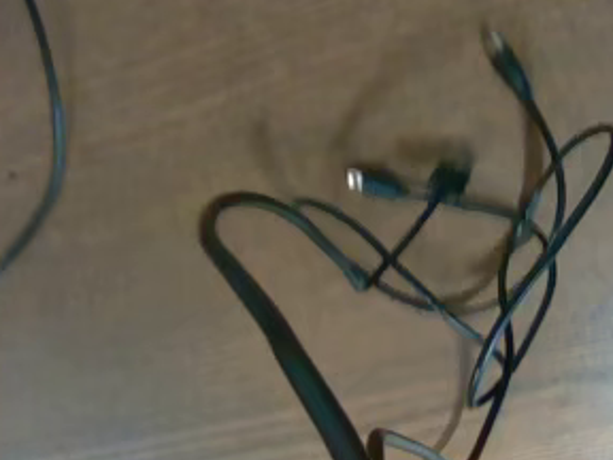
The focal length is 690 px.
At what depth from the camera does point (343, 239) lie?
317 millimetres

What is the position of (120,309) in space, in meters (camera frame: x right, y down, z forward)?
(-0.089, 0.039, 0.351)

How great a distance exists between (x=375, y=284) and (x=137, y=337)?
0.402 feet

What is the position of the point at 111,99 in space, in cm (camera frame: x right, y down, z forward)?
(-8.6, -5.8, 33.1)

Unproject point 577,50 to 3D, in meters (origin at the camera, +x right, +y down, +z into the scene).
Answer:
(0.112, -0.075, 0.278)

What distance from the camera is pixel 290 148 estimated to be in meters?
0.315

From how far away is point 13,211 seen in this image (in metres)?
0.354

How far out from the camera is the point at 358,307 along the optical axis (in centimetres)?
32.1

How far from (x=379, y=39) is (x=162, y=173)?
4.58 inches

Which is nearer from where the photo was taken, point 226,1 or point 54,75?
point 226,1

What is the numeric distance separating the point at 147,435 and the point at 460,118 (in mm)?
222

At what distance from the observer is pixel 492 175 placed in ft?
0.969

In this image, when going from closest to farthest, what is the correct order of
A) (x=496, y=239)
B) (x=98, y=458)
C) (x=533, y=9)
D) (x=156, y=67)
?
(x=533, y=9) → (x=496, y=239) → (x=156, y=67) → (x=98, y=458)

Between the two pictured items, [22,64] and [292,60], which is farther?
[22,64]

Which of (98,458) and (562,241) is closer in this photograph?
(562,241)

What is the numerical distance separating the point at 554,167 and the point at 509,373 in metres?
0.097

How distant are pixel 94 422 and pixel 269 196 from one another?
0.153 m

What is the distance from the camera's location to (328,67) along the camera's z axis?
304 millimetres

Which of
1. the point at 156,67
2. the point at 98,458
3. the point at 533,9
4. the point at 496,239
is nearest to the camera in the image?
the point at 533,9

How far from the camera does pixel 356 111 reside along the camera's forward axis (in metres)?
0.305

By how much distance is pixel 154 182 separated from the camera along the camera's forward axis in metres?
0.334

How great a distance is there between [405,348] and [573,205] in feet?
0.330

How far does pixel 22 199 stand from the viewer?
1.153 ft
